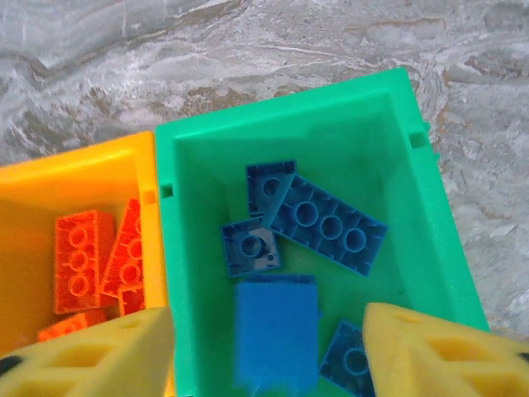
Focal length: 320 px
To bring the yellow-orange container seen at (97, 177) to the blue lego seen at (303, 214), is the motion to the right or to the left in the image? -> right
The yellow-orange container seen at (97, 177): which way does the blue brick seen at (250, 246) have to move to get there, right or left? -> left
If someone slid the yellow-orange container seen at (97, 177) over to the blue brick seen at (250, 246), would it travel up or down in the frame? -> down
